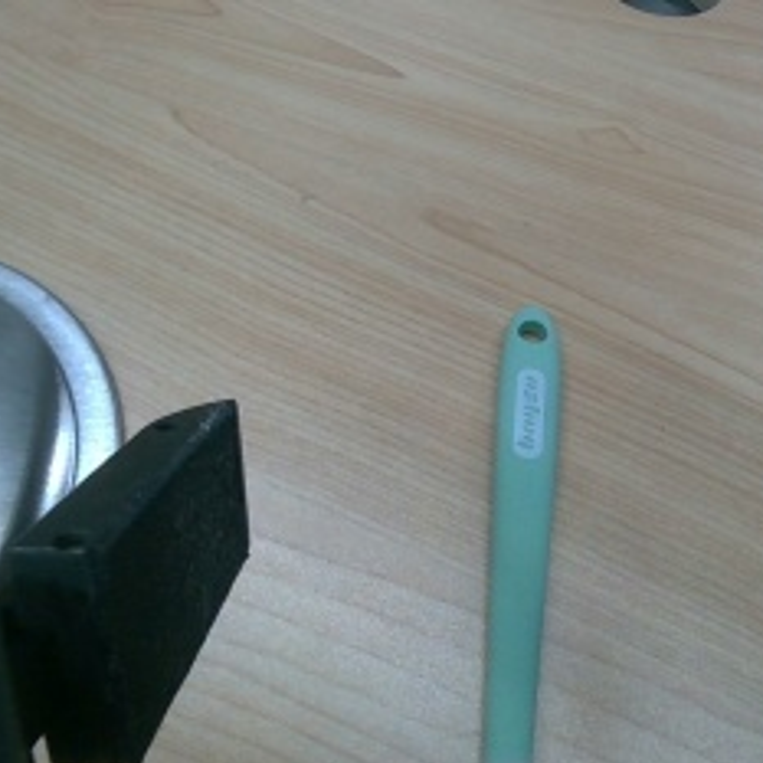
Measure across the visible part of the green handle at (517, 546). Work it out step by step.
Real size ≈ 1.3 cm
Edges: (488, 545), (547, 548)
Size in the image = √((547 − 488)² + (548 − 545)²) = 59 px
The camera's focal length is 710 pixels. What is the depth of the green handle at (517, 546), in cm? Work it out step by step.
Depth = focal length × real size ÷ size in the image = 710 × 1.3 ÷ 59 = 15.6 cm
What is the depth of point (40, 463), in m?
0.16
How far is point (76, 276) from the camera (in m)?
0.19
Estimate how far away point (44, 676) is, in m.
0.07
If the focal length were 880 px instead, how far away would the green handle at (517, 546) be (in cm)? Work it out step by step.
Depth = focal length × real size ÷ size in the image = 880 × 1.3 ÷ 59 = 19.4 cm
